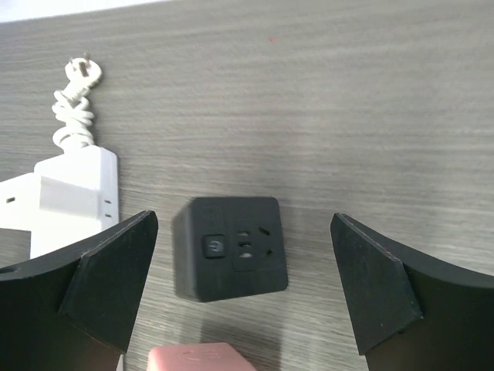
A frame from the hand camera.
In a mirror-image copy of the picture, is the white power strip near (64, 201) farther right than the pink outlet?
yes
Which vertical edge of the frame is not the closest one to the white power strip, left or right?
right
